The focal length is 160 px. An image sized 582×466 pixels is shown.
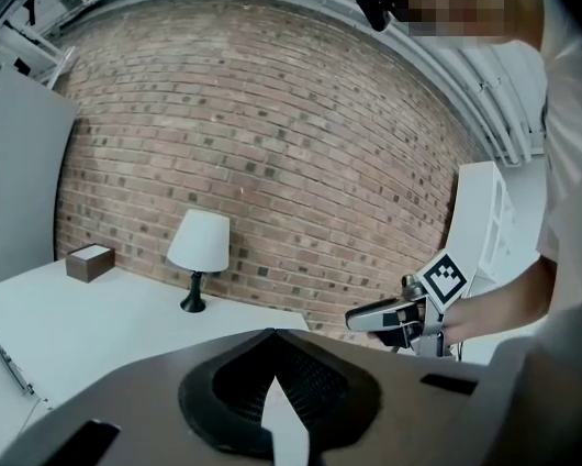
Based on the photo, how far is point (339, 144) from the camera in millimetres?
708

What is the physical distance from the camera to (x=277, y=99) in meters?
0.623

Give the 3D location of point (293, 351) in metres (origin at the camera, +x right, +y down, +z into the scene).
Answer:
(0.003, 0.066, 0.079)

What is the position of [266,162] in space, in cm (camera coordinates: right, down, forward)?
(-9.7, -29.0, 64.8)

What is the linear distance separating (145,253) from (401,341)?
0.900 meters

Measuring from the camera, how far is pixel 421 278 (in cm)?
19.1

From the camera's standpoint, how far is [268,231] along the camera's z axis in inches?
26.85

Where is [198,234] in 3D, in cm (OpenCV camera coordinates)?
(-27.8, 0.2, 45.2)

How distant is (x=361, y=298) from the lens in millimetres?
837

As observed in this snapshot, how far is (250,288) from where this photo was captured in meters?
0.694

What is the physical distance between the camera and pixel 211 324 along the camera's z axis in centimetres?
47.8

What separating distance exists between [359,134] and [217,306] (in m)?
1.007

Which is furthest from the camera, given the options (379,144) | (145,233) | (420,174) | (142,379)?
(420,174)

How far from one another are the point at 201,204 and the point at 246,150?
0.942ft

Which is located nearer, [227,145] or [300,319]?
[227,145]

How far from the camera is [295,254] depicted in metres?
0.721

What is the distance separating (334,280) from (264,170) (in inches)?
23.46

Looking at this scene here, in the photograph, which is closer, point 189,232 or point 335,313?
point 189,232

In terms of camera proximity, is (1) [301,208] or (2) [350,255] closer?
(1) [301,208]

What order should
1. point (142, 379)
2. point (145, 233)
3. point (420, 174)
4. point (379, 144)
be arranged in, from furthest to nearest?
point (420, 174), point (379, 144), point (145, 233), point (142, 379)

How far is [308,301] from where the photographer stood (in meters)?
0.765

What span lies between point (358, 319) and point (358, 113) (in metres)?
0.900

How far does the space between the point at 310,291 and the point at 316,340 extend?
0.709 meters
